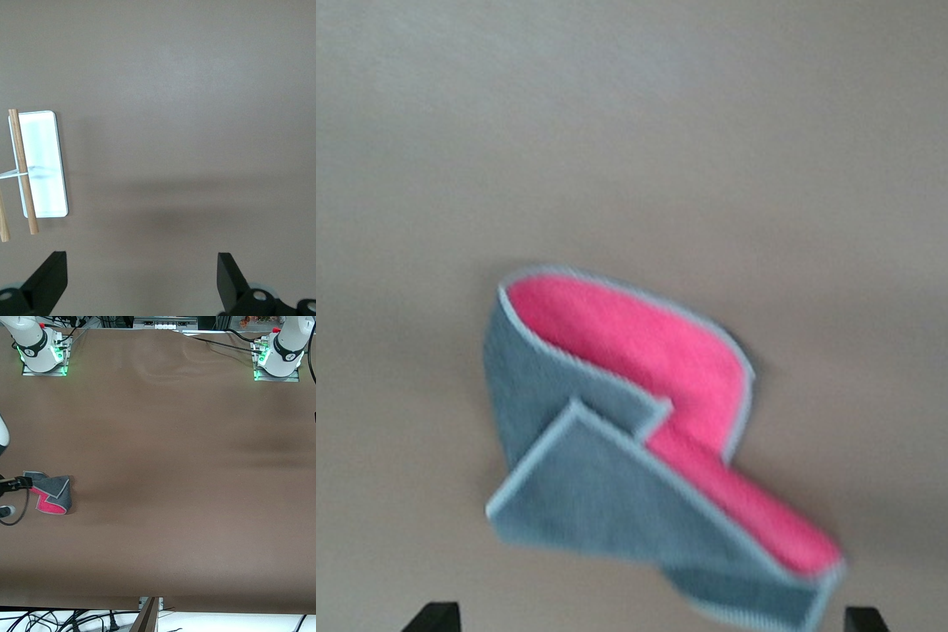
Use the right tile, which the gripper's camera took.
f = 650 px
how far forward along the gripper's pointing direction is the towel near (x=648, y=475) relative to the finger tips
(in m) Round it.
0.15
State whether the towel near (x=648, y=475) appears left or right of the gripper.
left
